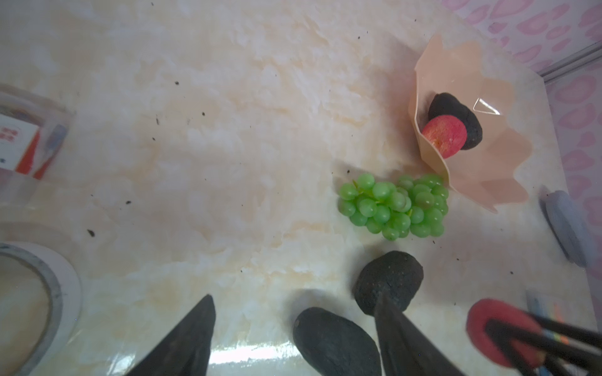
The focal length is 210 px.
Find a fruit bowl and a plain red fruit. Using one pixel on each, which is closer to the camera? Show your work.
Fruit bowl: at (477, 173), depth ≈ 34.4 cm
Plain red fruit: at (444, 131), depth ≈ 28.5 cm
Depths: 28.5 < 34.4
Closer to the camera: plain red fruit
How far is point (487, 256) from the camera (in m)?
0.352
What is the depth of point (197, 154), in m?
0.207
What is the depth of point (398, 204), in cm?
21.7
